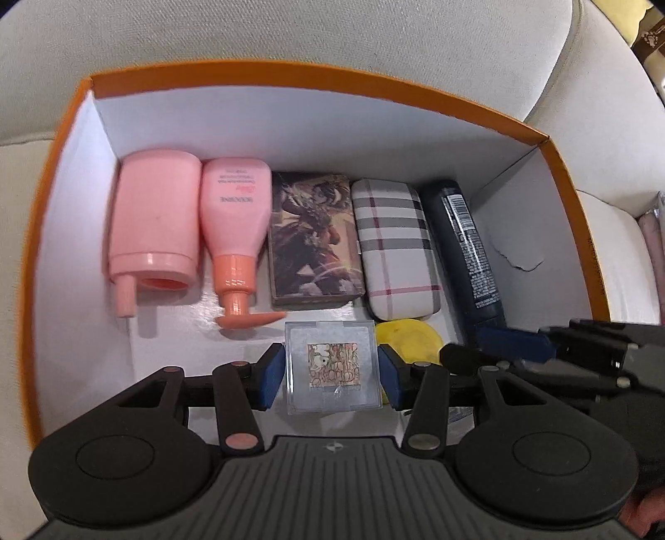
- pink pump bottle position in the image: 235,224
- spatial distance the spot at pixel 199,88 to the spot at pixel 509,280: 26 cm
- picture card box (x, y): 316,241
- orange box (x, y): 291,76
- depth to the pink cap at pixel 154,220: 13 cm
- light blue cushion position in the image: Not in this picture
